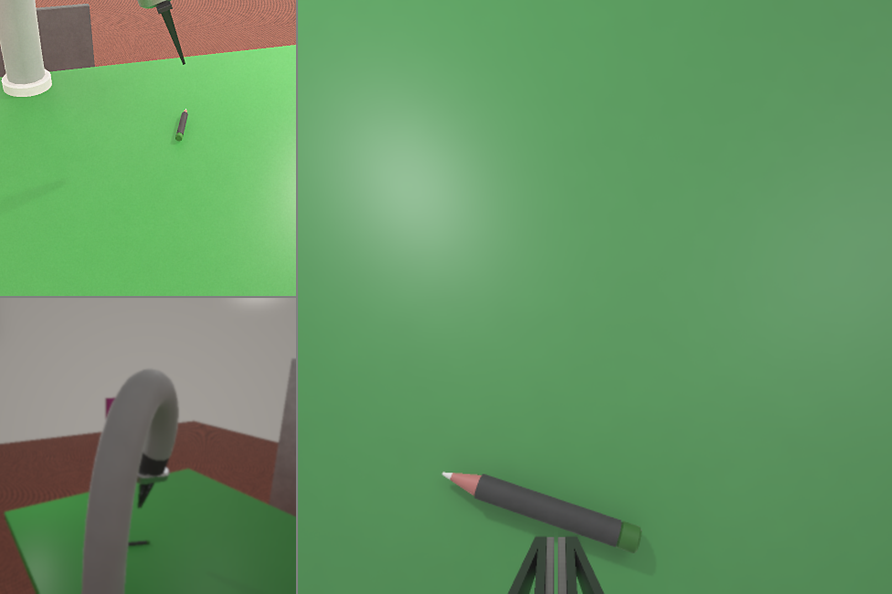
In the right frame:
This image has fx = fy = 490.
Question: In this picture, how far from the camera is the surface at (559, 32)? Answer in mm.
Answer: approx. 321 mm

Question: In this picture, how far from the camera is the surface at (569, 246)? Answer in mm.
Answer: approx. 266 mm

Question: In this picture, how far from the camera is the surface at (462, 529)? Answer in mm.
Answer: approx. 215 mm

Question: In this picture, how far from the camera is the pen near (551, 510)? Answer in mm.
Answer: approx. 209 mm

Question: In this picture, how far from the camera is the surface at (345, 441)? Answer in mm.
Answer: approx. 227 mm

Question: In this picture, how far from the camera is the surface at (872, 287)? Answer in mm.
Answer: approx. 260 mm

Question: I want to know how far the surface at (620, 558) is from the camera. Answer in mm.
Answer: approx. 213 mm

